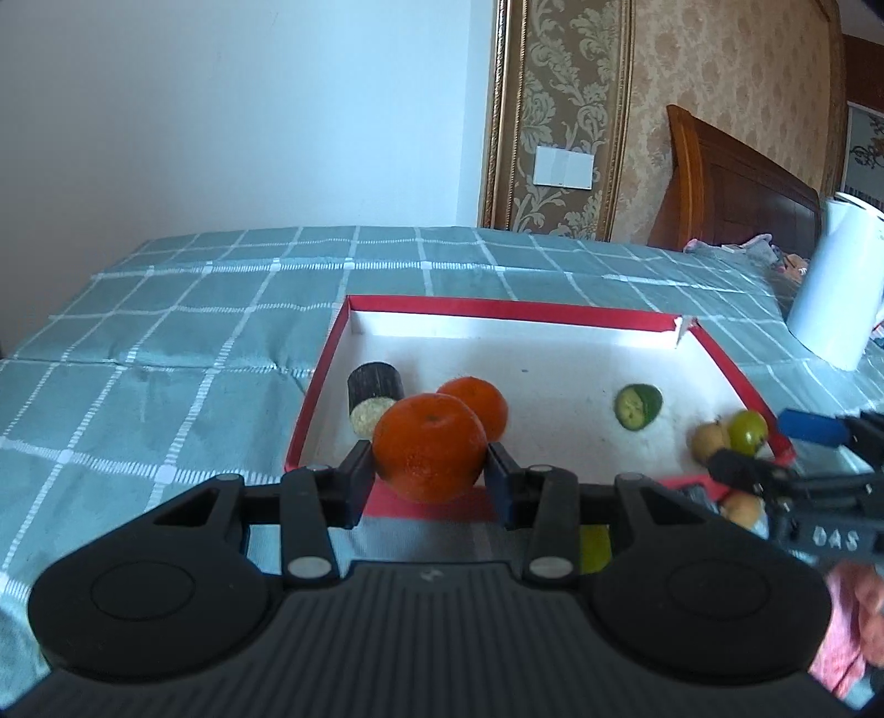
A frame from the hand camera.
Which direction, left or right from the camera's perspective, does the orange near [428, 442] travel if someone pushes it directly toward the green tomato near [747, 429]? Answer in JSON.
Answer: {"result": "right"}
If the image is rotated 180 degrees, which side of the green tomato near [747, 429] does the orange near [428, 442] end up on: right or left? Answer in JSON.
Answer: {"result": "right"}
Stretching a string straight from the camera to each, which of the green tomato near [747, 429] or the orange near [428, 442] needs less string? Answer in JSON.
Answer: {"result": "the orange"}
